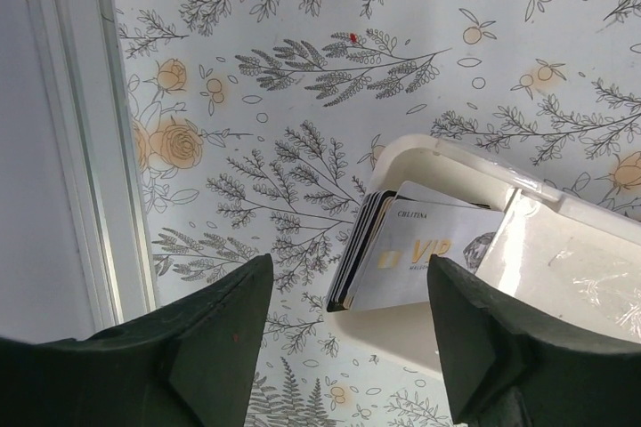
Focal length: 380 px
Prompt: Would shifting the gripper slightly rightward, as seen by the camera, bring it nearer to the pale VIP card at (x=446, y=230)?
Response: Yes

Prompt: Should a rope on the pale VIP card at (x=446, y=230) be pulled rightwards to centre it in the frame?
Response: No

